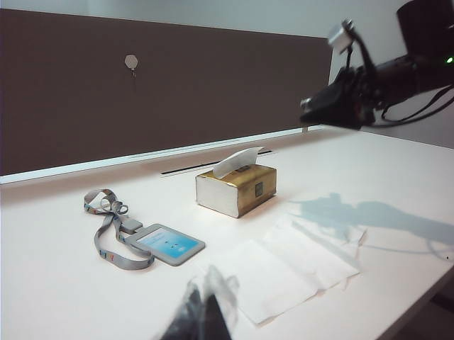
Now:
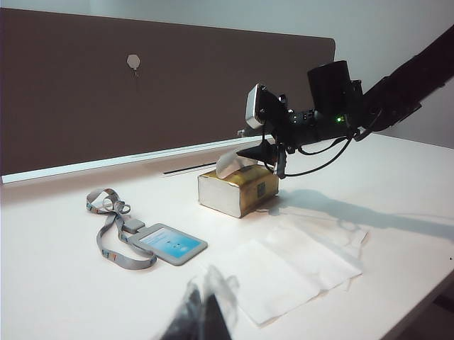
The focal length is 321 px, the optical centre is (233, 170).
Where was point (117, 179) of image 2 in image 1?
[116, 179]
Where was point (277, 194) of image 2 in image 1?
[275, 194]
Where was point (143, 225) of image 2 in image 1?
[141, 225]
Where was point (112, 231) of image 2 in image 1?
[110, 231]
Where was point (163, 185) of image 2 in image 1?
[161, 185]
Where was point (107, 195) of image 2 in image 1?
[105, 195]
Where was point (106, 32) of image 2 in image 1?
[104, 33]
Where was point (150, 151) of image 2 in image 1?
[149, 151]
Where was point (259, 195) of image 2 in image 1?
[257, 194]
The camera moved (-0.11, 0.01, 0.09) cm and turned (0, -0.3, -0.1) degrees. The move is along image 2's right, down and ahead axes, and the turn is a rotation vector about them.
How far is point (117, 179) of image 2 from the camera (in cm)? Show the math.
Same point in image 1: (116, 179)
Lens distortion: small
Corrected for the turn = (116, 179) rotated by (0, 0.3, 0.1) degrees = (118, 179)
Shift in x = 118 - 117 = 1 px, too small to triangulate
Depth by eye ~ 71.6 cm
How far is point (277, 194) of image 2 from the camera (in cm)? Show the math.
Same point in image 1: (275, 194)
Lens distortion: small
Corrected for the turn = (275, 194) rotated by (0, 0.3, 0.1) degrees = (277, 194)
Shift in x = 277 - 277 = 0 px, too small to triangulate
Depth by eye ~ 66.3 cm
